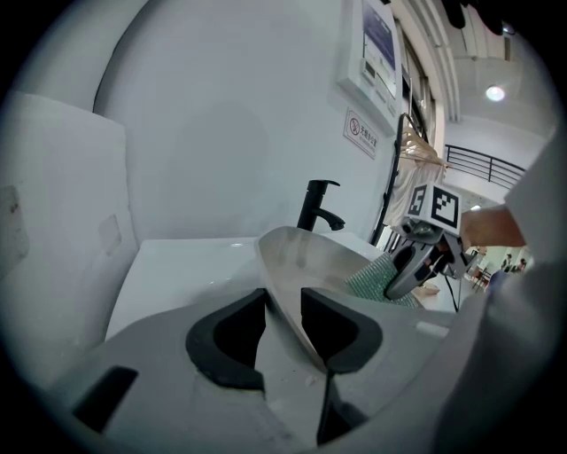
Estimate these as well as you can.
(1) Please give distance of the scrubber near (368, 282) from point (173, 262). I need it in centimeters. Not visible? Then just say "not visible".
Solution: The segment joining the scrubber near (368, 282) and point (173, 262) has a length of 33.8 cm.
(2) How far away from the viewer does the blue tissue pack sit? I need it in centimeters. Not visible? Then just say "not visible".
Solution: not visible
